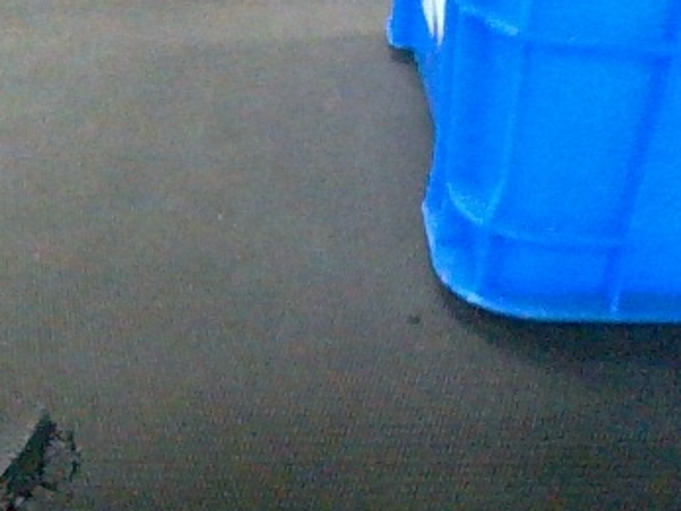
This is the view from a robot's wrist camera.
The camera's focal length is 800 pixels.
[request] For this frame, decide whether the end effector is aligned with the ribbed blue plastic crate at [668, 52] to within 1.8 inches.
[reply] No
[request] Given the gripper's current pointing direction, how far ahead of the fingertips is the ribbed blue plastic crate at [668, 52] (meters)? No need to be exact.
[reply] 0.12
